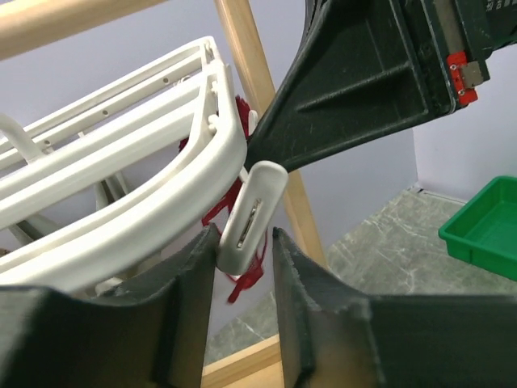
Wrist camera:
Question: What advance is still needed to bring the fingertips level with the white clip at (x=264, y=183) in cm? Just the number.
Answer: 0.6

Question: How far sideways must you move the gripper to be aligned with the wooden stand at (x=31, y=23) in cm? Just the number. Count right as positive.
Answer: -14.1

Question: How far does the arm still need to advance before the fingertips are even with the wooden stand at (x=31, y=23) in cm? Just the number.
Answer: 13.0

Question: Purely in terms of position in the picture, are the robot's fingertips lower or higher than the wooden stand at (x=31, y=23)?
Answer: lower

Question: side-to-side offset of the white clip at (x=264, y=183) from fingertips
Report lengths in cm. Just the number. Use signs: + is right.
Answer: +0.9

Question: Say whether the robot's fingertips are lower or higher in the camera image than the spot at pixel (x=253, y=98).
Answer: lower

